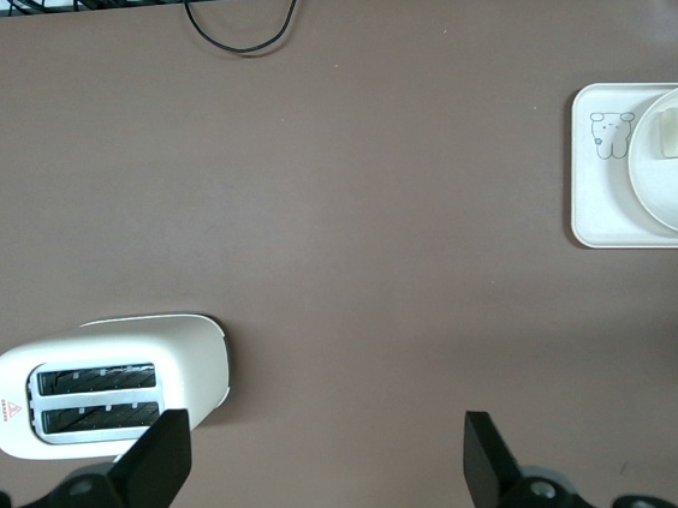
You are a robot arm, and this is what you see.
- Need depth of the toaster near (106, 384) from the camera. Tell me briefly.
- The range from the camera to the toaster near (106, 384) is 53.2 cm.
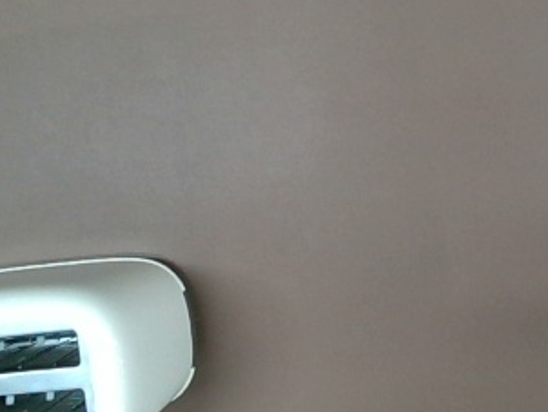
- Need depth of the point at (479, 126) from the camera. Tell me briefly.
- The range from the camera to the point at (479, 126) is 61.0 cm.
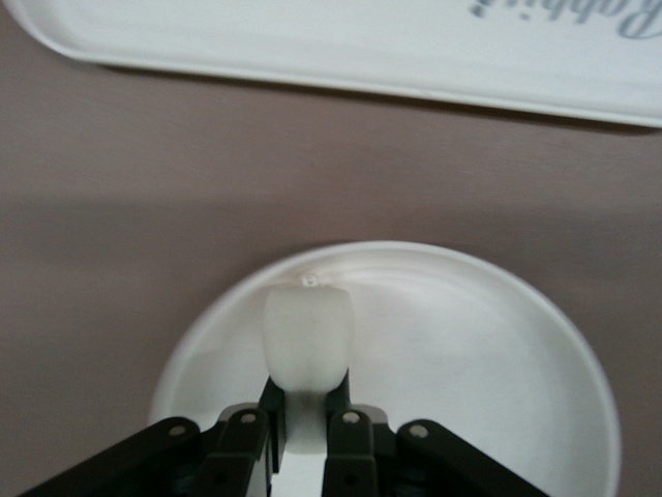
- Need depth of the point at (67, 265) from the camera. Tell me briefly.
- The range from the camera to the point at (67, 265) is 19.1 cm.
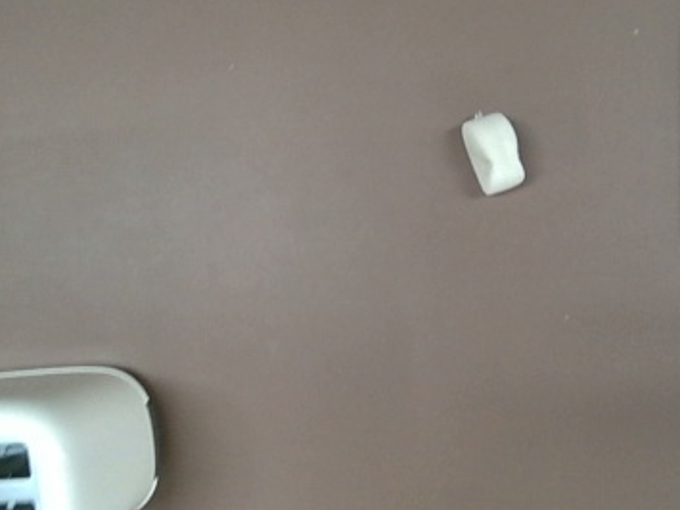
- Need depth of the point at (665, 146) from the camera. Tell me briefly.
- The range from the camera to the point at (665, 146) is 61.7 cm.
